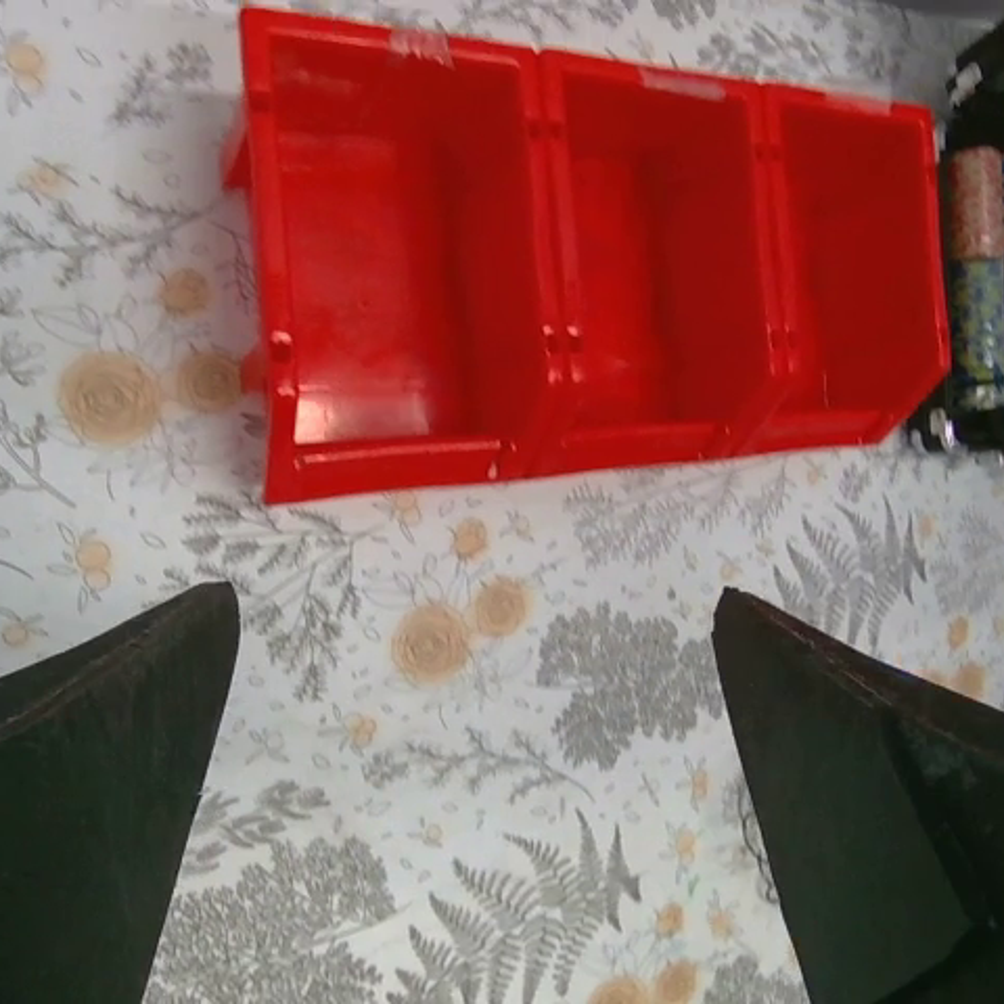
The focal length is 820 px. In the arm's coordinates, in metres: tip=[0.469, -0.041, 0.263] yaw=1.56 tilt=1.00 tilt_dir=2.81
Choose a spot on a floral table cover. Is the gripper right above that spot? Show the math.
Floral table cover: pixel (473, 795)
Where the gripper would land: (247, 570)
Offset right in the picture: about 0.113 m
Offset up in the picture: about -0.114 m
Picture right, in the arm's axes = (cos(yaw), sin(yaw)) = (cos(1.56), sin(1.56)) = (0.011, 1.000)
Picture up, in the arm's axes = (-sin(yaw), cos(yaw)) = (-1.000, 0.011)
Move = offset right * picture right + offset up * picture up = 0.113 * (0.011, 1.000) + (-0.114) * (-1.000, 0.011) = (0.115, 0.112) m
Target = tip + move = (0.469, -0.041) + (0.115, 0.112) = (0.584, 0.071) m
Length of the move = sqrt(0.115^2 + 0.112^2) = 0.161 m
Lined up (within 0.02 m)? 0.161 >= 0.02, so no
